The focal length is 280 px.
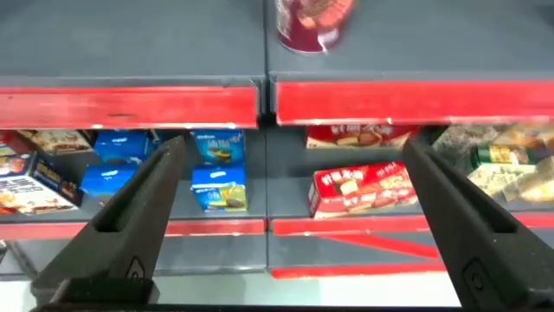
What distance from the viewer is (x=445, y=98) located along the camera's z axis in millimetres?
303

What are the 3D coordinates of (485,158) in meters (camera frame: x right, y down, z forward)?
(0.409, 0.009, 0.533)

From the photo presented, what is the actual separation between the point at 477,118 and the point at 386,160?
15.68 inches

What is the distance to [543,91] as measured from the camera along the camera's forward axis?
0.983ft

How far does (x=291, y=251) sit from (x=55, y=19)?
79.7cm

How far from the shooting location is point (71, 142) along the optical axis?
61.7 cm

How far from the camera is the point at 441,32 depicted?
1.124 feet

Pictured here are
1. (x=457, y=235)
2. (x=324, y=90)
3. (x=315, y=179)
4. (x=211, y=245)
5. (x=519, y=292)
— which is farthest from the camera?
(x=211, y=245)

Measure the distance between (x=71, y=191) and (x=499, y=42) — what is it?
75.0 cm

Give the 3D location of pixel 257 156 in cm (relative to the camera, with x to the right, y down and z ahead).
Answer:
(-4.0, 0.7, 70.0)

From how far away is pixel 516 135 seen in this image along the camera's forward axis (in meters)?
0.61

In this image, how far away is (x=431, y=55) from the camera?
32.3cm

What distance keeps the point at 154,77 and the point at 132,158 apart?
1.015ft

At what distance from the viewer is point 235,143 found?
58.5cm

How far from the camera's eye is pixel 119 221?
0.08 meters

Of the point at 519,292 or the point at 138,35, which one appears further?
the point at 138,35

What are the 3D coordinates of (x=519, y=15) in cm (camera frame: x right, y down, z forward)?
(32.0, -17.9, 35.8)

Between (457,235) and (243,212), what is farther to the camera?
(243,212)

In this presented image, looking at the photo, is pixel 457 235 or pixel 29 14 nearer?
pixel 457 235

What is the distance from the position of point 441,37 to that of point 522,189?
480mm

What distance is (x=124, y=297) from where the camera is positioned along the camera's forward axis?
60mm

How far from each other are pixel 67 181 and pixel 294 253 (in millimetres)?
637

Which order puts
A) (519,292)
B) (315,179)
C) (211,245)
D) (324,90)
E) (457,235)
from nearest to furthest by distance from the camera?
(519,292)
(457,235)
(324,90)
(315,179)
(211,245)
